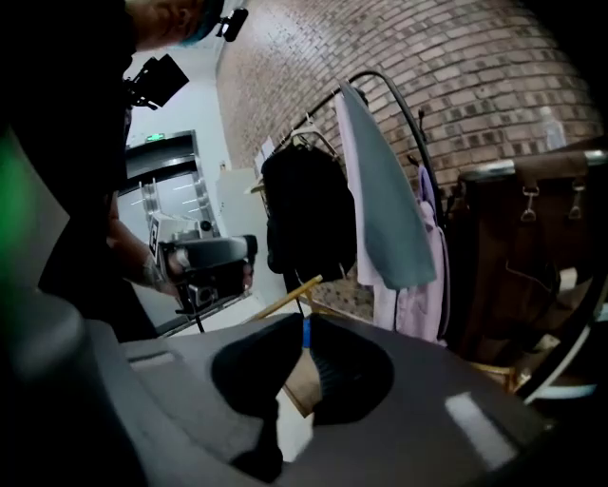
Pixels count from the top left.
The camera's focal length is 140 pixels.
camera-to-point at 379,301 distance (mm):
483
camera-to-point at 295,147 distance (mm):
585
camera-to-point at 410,228 distance (mm):
232
camera-to-point at 340,302 distance (mm):
1266
